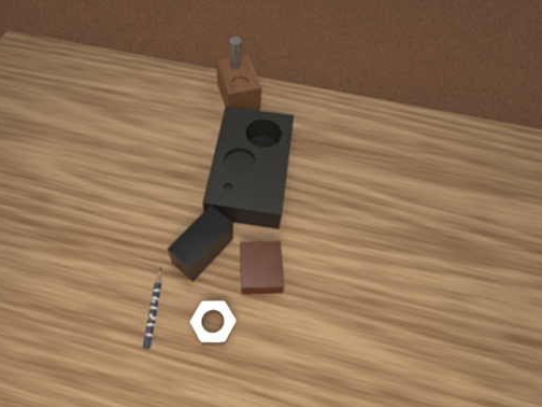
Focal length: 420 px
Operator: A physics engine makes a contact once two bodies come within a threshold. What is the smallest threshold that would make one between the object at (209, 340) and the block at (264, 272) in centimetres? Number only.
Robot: 2.3
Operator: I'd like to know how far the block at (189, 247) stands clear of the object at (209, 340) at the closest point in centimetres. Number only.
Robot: 3.1
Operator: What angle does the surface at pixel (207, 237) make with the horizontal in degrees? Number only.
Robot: 0
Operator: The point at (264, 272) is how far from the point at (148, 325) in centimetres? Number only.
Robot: 13.0
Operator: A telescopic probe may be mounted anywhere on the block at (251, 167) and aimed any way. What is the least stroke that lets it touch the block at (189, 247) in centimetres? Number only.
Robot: 0.4
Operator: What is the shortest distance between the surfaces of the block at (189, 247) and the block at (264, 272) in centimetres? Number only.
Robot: 1.4
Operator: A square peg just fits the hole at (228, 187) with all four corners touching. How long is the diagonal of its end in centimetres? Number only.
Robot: 1.1
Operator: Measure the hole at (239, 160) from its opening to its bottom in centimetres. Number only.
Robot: 0.8
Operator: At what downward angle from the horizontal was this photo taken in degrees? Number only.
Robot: 60
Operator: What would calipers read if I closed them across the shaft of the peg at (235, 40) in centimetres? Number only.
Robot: 1.5
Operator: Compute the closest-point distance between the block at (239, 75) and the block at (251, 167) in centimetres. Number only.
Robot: 1.5
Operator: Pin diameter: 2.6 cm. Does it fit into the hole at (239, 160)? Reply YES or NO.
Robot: YES.
